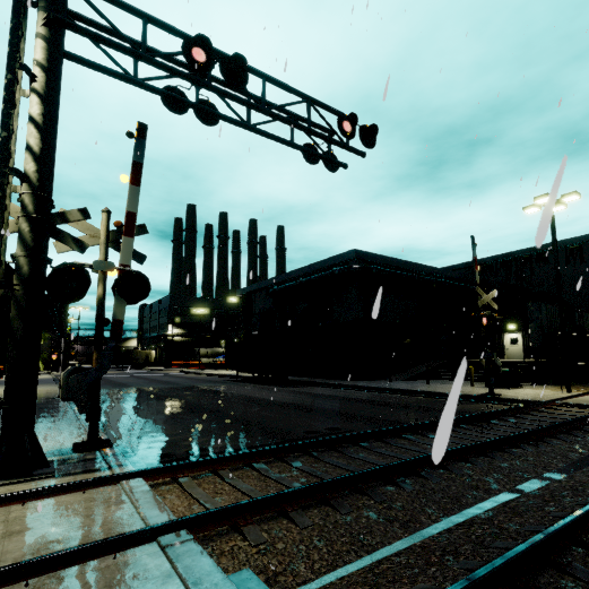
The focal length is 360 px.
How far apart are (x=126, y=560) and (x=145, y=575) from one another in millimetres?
373

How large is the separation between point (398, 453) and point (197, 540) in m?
4.84

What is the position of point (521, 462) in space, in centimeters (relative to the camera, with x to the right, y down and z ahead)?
(436, 325, 672)

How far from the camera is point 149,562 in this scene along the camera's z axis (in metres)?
3.17

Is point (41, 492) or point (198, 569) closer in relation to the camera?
point (198, 569)

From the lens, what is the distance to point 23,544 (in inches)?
139

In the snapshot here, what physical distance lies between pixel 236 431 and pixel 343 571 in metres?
7.27

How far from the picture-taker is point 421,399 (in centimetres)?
1745

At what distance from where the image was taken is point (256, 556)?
11.7 feet

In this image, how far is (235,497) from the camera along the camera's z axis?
199 inches

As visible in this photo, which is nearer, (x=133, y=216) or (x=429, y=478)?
(x=429, y=478)

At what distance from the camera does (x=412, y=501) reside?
494 cm

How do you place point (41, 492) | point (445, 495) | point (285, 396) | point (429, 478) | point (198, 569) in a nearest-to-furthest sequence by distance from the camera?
point (198, 569) → point (41, 492) → point (445, 495) → point (429, 478) → point (285, 396)

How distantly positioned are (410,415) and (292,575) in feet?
34.4

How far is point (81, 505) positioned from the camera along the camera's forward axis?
4.45m

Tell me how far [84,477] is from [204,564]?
11.6 feet

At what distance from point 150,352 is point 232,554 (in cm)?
7730

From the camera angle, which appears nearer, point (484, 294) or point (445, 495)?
point (445, 495)

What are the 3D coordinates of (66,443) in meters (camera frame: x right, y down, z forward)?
(-5.01, 3.30, 7.81)

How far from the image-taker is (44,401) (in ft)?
51.2

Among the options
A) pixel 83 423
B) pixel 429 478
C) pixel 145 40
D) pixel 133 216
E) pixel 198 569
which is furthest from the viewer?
pixel 83 423

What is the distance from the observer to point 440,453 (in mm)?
774

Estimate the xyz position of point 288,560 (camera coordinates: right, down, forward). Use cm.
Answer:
(-6, 272, 355)
